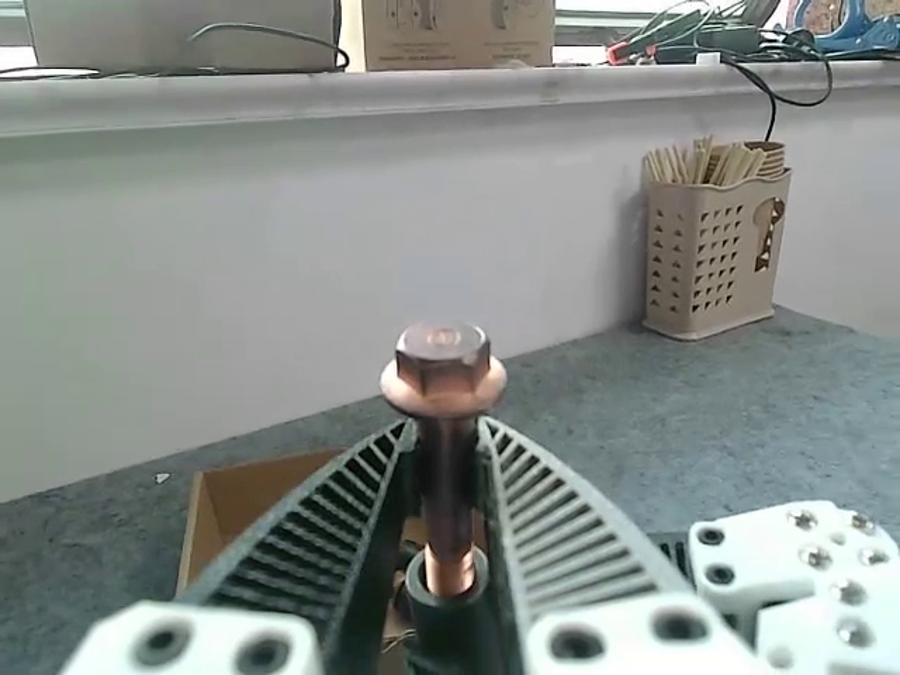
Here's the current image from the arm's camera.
Please provide the camera-relative position of the copper bolt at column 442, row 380 as an (x, y, z) triple in mm, using the convention x forward, y right, z up. (104, -1, -7)
